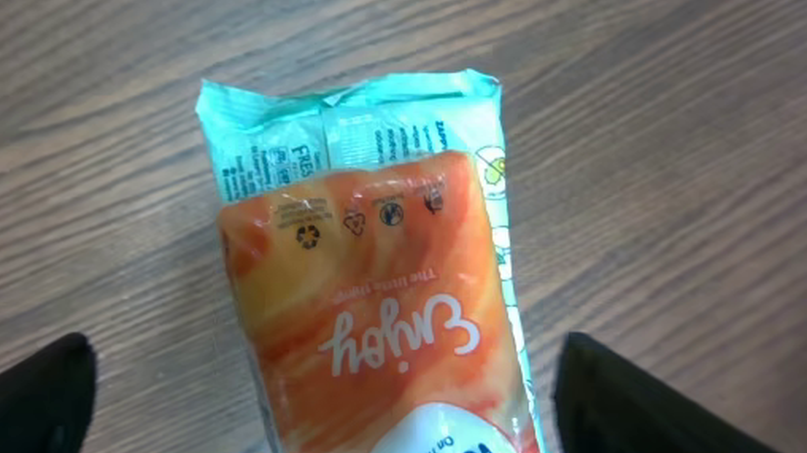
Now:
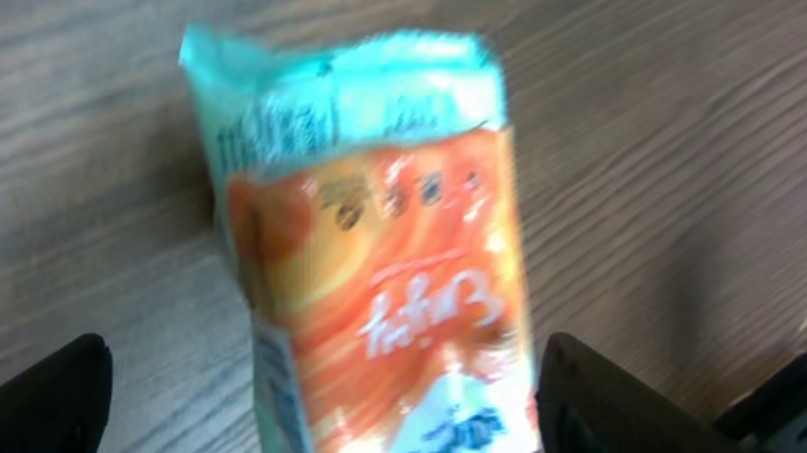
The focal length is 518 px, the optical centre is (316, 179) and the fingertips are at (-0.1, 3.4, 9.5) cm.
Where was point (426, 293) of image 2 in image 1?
[398, 316]
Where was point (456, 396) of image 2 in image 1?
[443, 428]
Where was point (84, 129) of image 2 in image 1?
[167, 181]
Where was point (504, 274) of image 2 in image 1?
[483, 299]
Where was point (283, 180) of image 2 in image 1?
[245, 202]
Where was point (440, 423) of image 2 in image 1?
out of view
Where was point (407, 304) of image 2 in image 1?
[377, 326]
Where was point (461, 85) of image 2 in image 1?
[459, 114]
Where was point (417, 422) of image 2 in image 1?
[395, 448]
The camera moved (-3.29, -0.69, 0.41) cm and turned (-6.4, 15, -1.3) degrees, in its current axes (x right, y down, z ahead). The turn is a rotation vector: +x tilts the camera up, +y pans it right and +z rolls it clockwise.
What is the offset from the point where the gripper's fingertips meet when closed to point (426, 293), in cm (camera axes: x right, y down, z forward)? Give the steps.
In image 1: (398, 316)
Lens distortion: small
Corrected for the turn = (398, 316) rotated by (6.4, -15, 1.3) degrees = (259, 255)
Disparity in x = 259 - 426 = -167 px
Pixels from centre = 259 - 316 = -57 px
Depth = (focal length · move right - pixels from centre · move ahead) / disparity = (518 · (-3.29) - (-57) · 0.41) / (-167) = (-1704.22 - (-23.37)) / (-167) = -1680.85 / (-167) = 10.1 cm
Right of the camera = (x - centre x) · depth / focal length = (426 - 316) · 10.1 / 518 = 2.1 cm
Down from the camera = (y - centre y) · depth / focal length = (293 - 179) · 10.1 / 518 = 2.2 cm
From the fingertips = (right, down, depth) - fingertips = (2.1, 2.2, 10.1) - (-0.1, 3.4, 9.5) = (2.2, -1.2, 0.6) cm
If I closed now, would that point be between the fingertips? maybe
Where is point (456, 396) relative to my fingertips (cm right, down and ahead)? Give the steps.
In image 1: (443, 428)
Lens distortion: small
Corrected for the turn = (443, 428) rotated by (6.4, -15, 1.3) degrees = (298, 356)
Disparity in x = 298 - 456 = -158 px
Pixels from centre = 298 - 316 = -18 px
Depth = (focal length · move right - pixels from centre · move ahead) / disparity = (518 · (-3.29) - (-18) · 0.41) / (-158) = (-1704.22 - (-7.38)) / (-158) = -1696.84 / (-158) = 10.7 cm
Right of the camera = (x - centre x) · depth / focal length = (456 - 316) · 10.7 / 518 = 2.9 cm
Down from the camera = (y - centre y) · depth / focal length = (396 - 179) · 10.7 / 518 = 4.5 cm
From the fingertips = (right, down, depth) - fingertips = (2.9, 4.5, 10.7) - (-0.1, 3.4, 9.5) = (3.0, 1.1, 1.2) cm
If I closed now, would that point be between the fingertips? maybe
